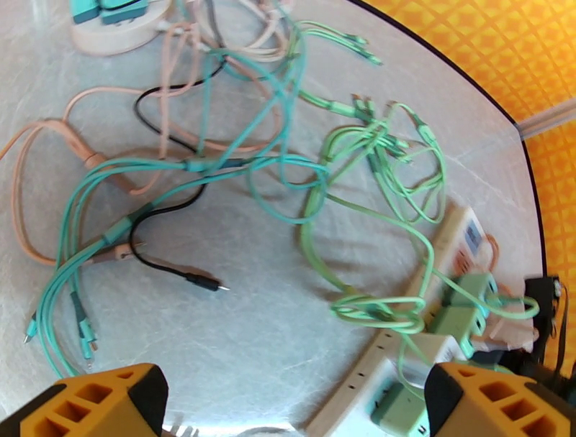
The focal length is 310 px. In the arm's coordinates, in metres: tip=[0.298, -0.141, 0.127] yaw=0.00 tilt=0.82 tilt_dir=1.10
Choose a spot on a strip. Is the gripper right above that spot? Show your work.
Strip: at (446, 252)
Spot straight below the gripper: (215, 336)
Offset right in the picture ~ 0.214 m
Offset up in the picture ~ 0.068 m
Picture right, in the arm's axes = (cos(yaw), sin(yaw)) = (cos(0.00), sin(0.00)) = (1.000, 0.000)
Picture up, in the arm's axes = (-sin(yaw), cos(yaw)) = (0.000, 1.000)
Move = offset right * picture right + offset up * picture up = 0.214 * (1.000, 0.000) + 0.068 * (0.000, 1.000) = (0.214, 0.068) m
New position = tip + move = (0.298, -0.141) + (0.214, 0.068) = (0.512, -0.073) m
Distance to move = sqrt(0.214**2 + 0.068**2) = 0.225 m
Lined up (within 0.02 m)? 0.225 >= 0.02, so no
